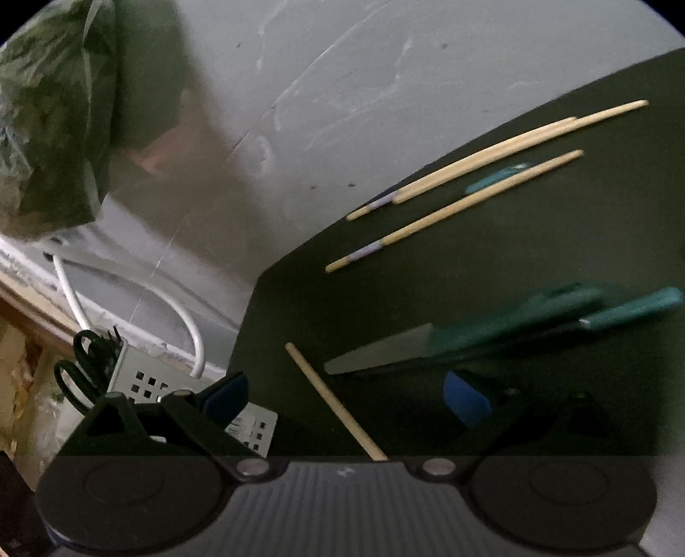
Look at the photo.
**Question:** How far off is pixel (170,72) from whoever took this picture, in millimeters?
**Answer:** 207 millimeters, roughly.

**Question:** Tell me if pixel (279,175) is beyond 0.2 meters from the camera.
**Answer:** Yep

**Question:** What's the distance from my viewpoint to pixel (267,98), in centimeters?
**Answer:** Around 23.4 centimeters.

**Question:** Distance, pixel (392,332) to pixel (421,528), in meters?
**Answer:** Close to 0.172 meters.

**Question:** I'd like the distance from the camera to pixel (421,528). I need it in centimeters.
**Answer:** 3.9 centimeters from the camera.

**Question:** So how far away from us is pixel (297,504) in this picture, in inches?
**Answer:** Roughly 1.8 inches from the viewpoint.

